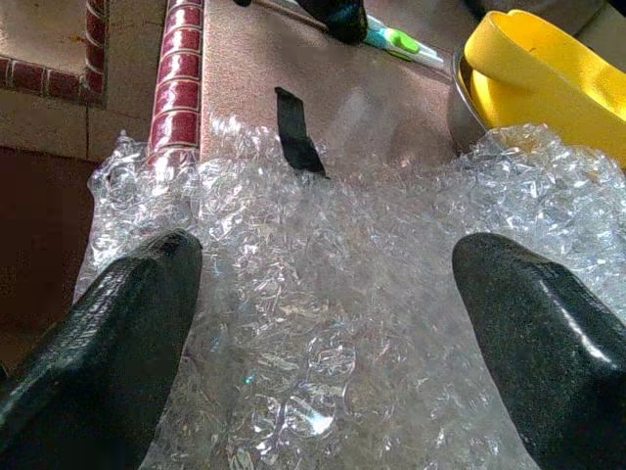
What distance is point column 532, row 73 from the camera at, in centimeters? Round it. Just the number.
19
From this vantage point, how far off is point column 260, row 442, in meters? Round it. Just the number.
0.08
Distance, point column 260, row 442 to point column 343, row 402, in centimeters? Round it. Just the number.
2
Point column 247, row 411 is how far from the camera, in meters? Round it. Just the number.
0.08
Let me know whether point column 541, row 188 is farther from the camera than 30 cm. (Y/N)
N
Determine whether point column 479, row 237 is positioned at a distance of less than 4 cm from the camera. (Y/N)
N
